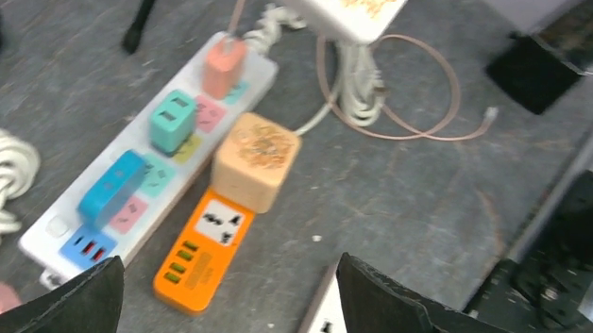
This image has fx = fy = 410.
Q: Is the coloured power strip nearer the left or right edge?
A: Left
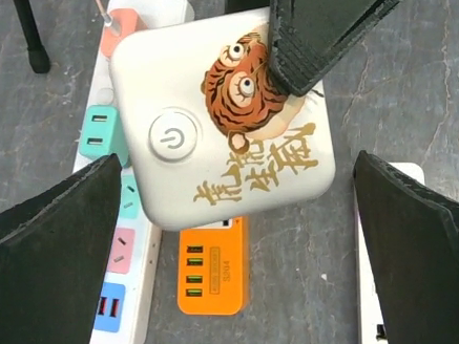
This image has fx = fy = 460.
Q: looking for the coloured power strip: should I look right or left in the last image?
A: Left
